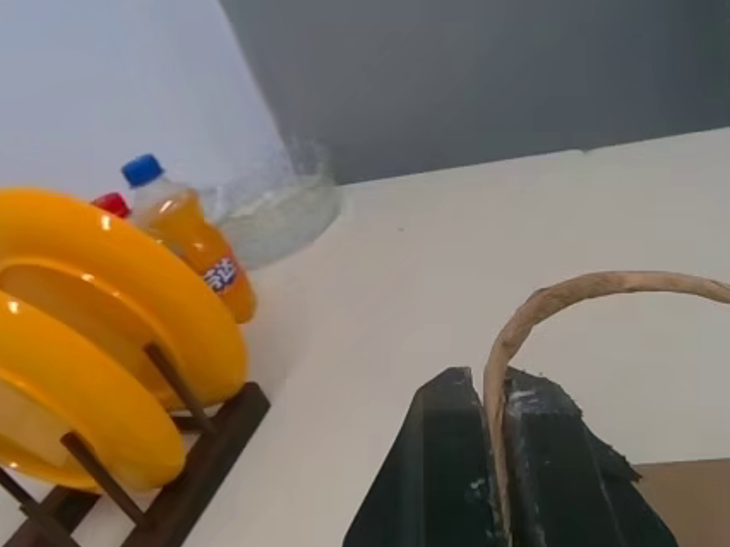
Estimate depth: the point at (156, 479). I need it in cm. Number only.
38.7
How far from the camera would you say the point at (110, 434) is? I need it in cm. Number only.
34.4
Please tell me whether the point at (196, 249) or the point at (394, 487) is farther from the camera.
point at (196, 249)
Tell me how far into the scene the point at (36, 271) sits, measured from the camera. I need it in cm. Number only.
39.0
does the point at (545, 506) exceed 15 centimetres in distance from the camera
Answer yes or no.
no
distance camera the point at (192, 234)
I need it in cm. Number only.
54.1
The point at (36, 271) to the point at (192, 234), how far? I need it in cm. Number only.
16.2
